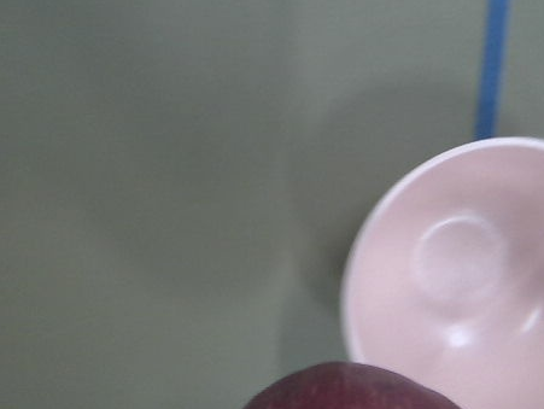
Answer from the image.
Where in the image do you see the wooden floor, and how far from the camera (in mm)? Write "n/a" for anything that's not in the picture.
n/a
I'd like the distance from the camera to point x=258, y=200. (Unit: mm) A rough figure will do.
260 mm
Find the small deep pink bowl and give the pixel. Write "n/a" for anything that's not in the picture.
x=524, y=276
